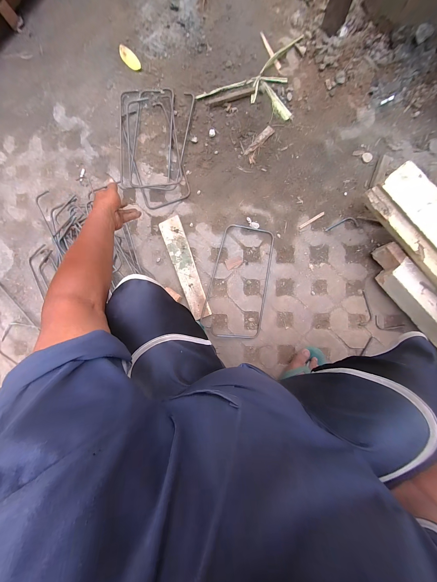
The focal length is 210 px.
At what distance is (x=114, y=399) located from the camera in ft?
0.661

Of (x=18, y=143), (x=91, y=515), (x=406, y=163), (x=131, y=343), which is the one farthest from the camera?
(x=18, y=143)

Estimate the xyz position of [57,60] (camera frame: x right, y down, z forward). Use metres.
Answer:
(-0.573, -0.819, 0.751)

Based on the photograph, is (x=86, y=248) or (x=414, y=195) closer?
(x=86, y=248)

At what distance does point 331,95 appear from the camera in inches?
26.47

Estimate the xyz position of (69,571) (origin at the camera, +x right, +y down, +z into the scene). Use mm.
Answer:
(-78, 147, 111)

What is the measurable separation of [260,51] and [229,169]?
15.61 inches

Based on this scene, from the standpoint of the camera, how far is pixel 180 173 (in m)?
0.720

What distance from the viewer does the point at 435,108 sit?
0.631 metres

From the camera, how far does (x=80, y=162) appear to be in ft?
2.456

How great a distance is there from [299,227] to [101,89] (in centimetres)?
84.6

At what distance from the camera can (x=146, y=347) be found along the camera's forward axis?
0.349 meters

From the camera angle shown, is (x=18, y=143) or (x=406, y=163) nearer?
(x=406, y=163)

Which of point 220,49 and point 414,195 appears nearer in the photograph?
point 414,195

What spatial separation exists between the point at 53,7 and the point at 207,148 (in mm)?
775

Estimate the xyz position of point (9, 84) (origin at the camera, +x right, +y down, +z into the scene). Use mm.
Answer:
(-766, -758, 773)

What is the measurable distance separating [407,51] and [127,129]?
0.870 meters

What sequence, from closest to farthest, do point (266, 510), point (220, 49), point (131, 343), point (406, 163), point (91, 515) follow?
point (91, 515)
point (266, 510)
point (131, 343)
point (406, 163)
point (220, 49)

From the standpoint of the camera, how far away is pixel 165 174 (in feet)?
2.392

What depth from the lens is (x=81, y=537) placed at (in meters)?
0.121

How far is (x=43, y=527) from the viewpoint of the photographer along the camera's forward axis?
0.387 ft

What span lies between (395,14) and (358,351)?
99.8cm

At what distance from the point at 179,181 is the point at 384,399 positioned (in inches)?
30.33
